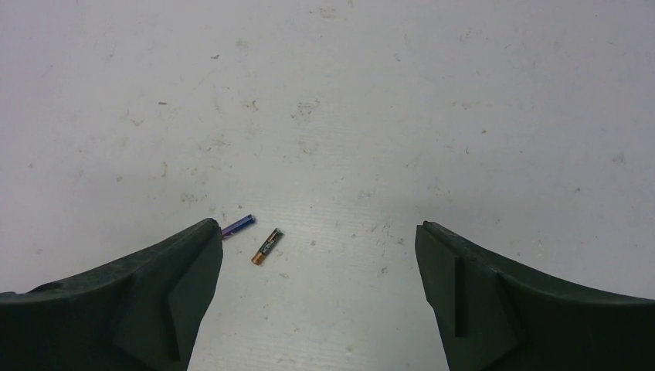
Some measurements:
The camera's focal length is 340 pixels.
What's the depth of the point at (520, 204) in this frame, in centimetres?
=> It's 34 cm away.
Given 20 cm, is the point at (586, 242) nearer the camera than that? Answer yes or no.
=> No
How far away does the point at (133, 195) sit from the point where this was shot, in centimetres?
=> I'd estimate 40 cm.
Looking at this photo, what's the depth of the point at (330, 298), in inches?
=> Around 13 in.
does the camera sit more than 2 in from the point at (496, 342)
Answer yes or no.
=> Yes
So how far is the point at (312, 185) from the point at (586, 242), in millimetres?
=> Roughly 275 mm in a straight line.
